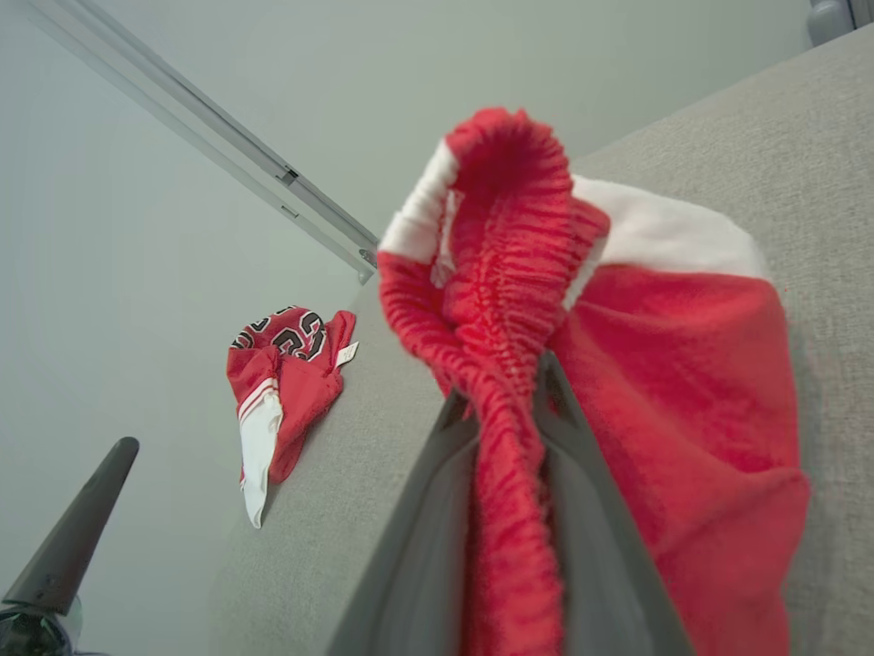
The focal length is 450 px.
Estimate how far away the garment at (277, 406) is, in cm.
50.2
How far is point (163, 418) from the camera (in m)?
0.743
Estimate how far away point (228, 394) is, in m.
0.819
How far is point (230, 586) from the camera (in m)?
0.416
